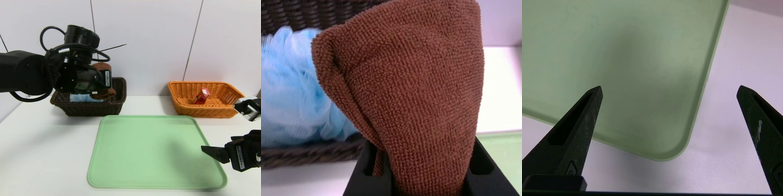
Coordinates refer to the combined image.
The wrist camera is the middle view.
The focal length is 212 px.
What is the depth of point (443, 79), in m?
0.071
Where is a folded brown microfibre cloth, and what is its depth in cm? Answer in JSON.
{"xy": [407, 107], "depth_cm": 7.0}
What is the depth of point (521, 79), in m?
0.378
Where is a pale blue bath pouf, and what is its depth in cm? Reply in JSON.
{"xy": [283, 103], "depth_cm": 17.0}
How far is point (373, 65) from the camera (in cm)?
7.0
